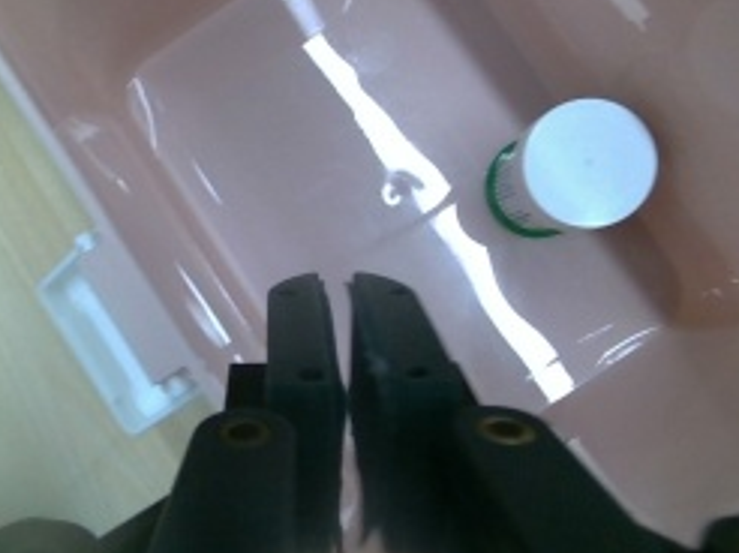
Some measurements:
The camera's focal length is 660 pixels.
the small bottle measured length = 5.9 centimetres
the small bottle width, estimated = 3.8 centimetres
viewer distance to the small bottle = 19.8 centimetres
